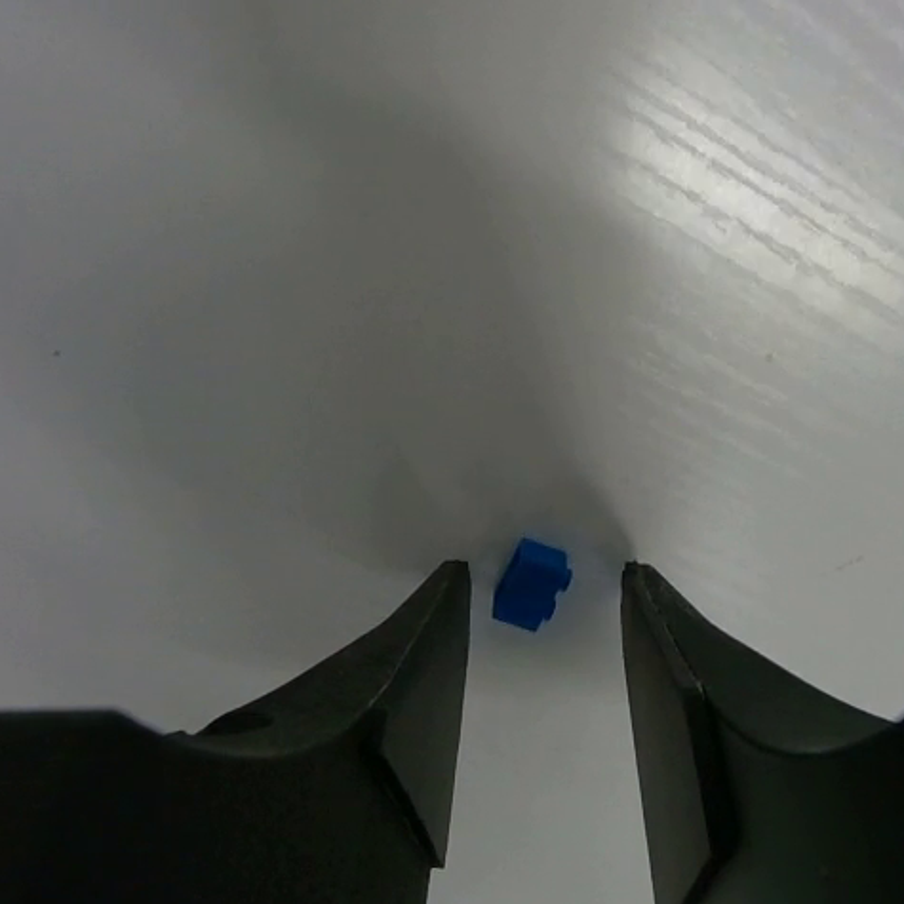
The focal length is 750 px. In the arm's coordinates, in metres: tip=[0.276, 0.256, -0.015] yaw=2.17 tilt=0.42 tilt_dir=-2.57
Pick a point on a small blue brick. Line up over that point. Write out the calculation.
Small blue brick: pixel (537, 571)
Going straight down, the gripper lands at: (544, 574)
Offset right in the picture: about -0.002 m
Offset up in the picture: about 0.001 m
Picture right, in the arm's axes = (cos(yaw), sin(yaw)) = (cos(2.17), sin(2.17)) = (-0.564, 0.826)
Picture up, in the arm's axes = (-sin(yaw), cos(yaw)) = (-0.826, -0.564)
Move = offset right * picture right + offset up * picture up = -0.002 * (-0.564, 0.826) + 0.001 * (-0.826, -0.564) = (0.000, -0.002) m
Target = tip + move = (0.276, 0.256) + (0.000, -0.002) = (0.276, 0.254) m
Length of the move = sqrt(0.000^2 + (-0.002)^2) = 0.002 m
Lined up already (within 0.02 m)? 0.002 < 0.02, so yes
